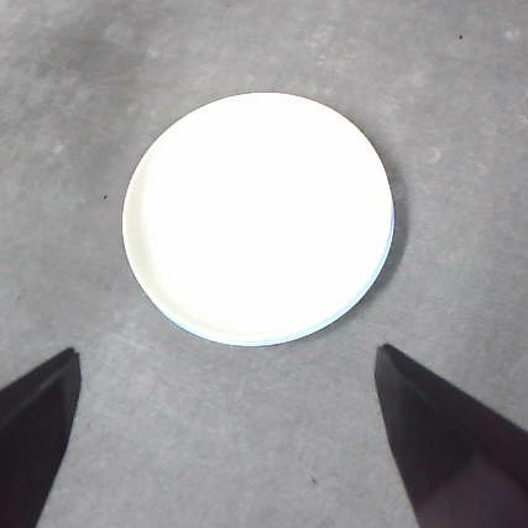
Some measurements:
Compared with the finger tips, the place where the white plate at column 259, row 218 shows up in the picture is higher.
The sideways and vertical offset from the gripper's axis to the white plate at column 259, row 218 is 2.5 cm right and 7.8 cm down.
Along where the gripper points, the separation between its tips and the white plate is 31.0 cm.
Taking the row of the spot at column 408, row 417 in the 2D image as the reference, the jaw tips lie above it.
